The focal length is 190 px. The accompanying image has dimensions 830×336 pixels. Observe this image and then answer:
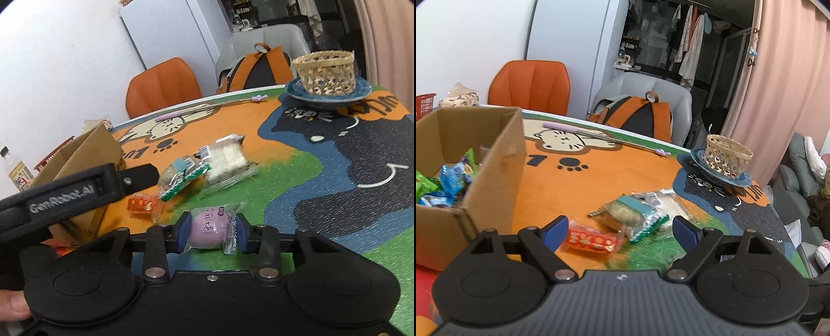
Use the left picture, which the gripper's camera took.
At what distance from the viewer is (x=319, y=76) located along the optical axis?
0.24m

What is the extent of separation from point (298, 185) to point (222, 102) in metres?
0.33

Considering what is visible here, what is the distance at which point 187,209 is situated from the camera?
21.1 cm

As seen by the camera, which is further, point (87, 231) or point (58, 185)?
point (87, 231)

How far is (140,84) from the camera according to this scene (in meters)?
1.08

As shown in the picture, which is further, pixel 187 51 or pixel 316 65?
pixel 187 51

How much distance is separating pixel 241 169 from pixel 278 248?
13.5cm

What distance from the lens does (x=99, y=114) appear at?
92.9cm

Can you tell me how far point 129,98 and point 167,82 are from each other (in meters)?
0.26

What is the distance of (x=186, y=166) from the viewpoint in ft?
0.69

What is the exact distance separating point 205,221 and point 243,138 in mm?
152

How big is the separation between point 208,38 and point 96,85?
2.272 ft

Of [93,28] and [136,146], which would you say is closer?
[136,146]

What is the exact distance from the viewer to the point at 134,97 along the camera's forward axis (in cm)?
107.4

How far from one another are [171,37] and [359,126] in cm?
115.2

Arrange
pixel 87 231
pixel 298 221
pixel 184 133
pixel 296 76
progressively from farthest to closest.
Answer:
pixel 296 76 → pixel 184 133 → pixel 87 231 → pixel 298 221

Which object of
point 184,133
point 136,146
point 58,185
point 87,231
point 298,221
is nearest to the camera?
point 58,185

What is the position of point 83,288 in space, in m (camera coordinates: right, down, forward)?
(-0.039, 0.035, 0.040)

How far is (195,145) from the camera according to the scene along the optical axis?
321 millimetres

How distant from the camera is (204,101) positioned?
0.51 metres

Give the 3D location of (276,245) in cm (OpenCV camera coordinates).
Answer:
(2.8, 3.2, 7.6)

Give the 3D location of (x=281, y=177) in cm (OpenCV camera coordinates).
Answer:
(7.3, 0.7, 19.7)

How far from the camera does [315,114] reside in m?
0.27
